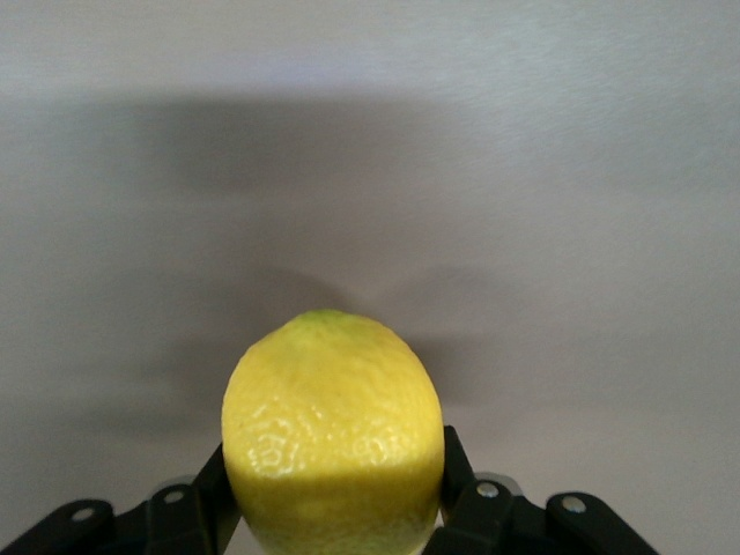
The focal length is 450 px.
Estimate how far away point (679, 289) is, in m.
0.167
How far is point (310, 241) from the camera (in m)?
0.163
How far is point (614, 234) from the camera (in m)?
0.160
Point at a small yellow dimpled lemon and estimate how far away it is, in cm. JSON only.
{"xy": [332, 413], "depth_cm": 11.1}
